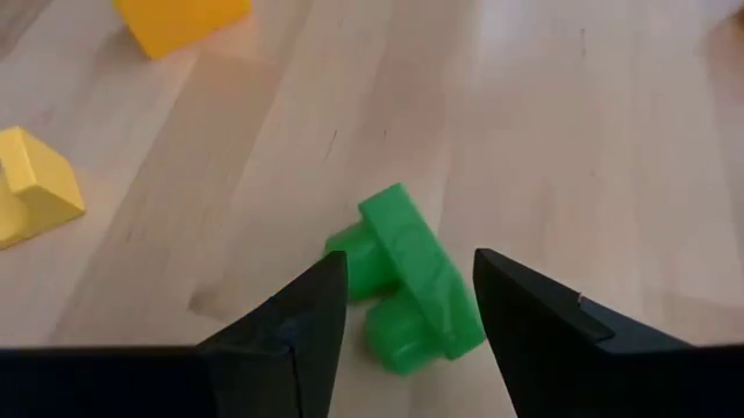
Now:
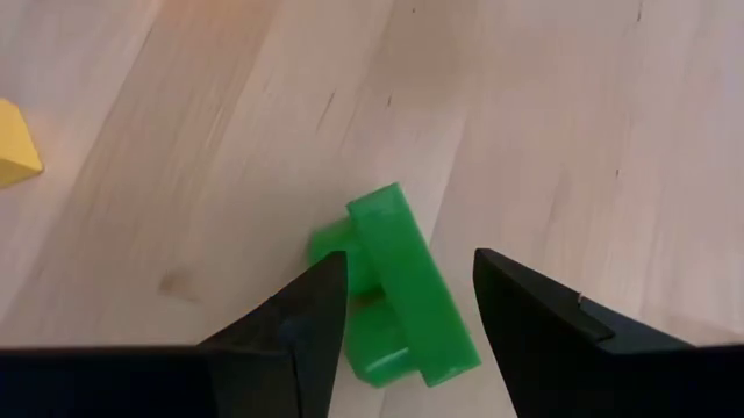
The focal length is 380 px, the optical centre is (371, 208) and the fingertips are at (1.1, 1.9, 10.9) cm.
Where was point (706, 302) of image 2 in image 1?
[695, 279]
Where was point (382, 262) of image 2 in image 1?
[397, 255]
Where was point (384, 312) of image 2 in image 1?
[403, 303]
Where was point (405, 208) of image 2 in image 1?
[411, 205]
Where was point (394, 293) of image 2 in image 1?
[411, 283]
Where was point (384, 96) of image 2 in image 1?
[379, 129]
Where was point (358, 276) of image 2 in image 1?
[376, 270]
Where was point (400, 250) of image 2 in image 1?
[412, 243]
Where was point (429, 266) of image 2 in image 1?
[441, 257]
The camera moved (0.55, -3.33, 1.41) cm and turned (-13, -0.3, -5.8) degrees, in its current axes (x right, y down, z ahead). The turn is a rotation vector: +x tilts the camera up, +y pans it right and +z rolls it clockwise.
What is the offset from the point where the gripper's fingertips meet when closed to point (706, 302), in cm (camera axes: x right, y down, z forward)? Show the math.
Match in image 1: (695, 279)
Lens distortion: small
Without the rotation = (695, 279) rotated by (13, 0.3, 5.8) degrees = (686, 224)
Disparity in y = 224 − 302 = -78 px
Pixels from centre = 224 − 208 = 16 px
Depth = (focal length × move down − pixels from centre × move ahead) / disparity = (380 × (-3.33) − 16 × 1.41) / (-78) = (-1265.4 − 22.56) / (-78) = -1287.96 / (-78) = 16.5 cm
Right of the camera ≈ 14.8 cm
Down from the camera ≈ 4.2 cm
From the fingertips = (right, down, depth) − fingertips = (14.8, 4.2, 16.5) − (1.1, 1.9, 10.9) = (13.7, 2.3, 5.6) cm
Between the fingers? no
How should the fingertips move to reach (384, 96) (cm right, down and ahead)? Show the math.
Match in image 1: (379, 129)
Lens distortion: small
Without the rotation = (379, 129) rotated by (13, 0.3, 5.8) degrees = (395, 34)
Disparity in y = 34 − 96 = -62 px
Pixels from centre = 34 − 208 = -174 px
Depth = (focal length × move down − pixels from centre × move ahead) / disparity = (380 × (-3.33) − (-174) × 1.41) / (-62) = (-1265.4 − (-245.34)) / (-62) = -1020.06 / (-62) = 16.5 cm
Right of the camera = (x − centre x) × depth / focal length = (384 − 371) × 16.5 / 380 = 0.6 cm
Down from the camera = (y − centre y) × depth / focal length = (96 − 208) × 16.5 / 380 = -4.9 cm
From the fingertips = (right, down, depth) − fingertips = (0.6, -4.9, 16.5) − (1.1, 1.9, 10.9) = (-0.5, -6.8, 5.6) cm
Between the fingers? no
